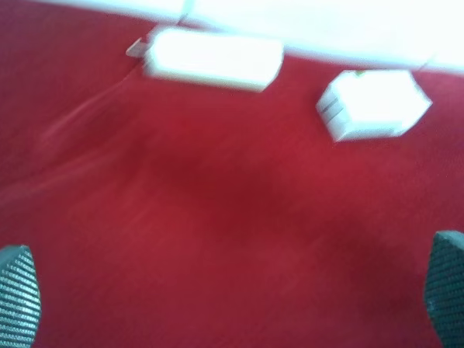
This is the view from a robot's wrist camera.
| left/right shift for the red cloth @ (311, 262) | 0.092 metres to the right. |
